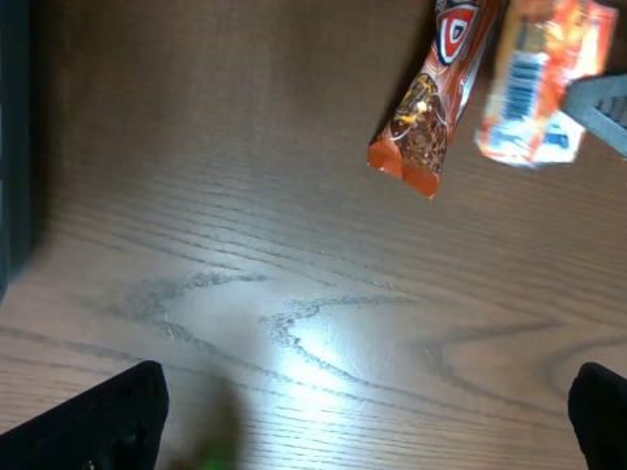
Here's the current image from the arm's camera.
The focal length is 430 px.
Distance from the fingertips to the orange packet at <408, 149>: 7.1 in.
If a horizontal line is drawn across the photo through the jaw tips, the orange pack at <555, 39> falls above it.
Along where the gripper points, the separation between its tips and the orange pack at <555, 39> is 7.2 in.
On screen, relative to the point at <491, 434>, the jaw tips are higher.
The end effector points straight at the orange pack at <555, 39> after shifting 4.1 in to the right and 2.6 in up.
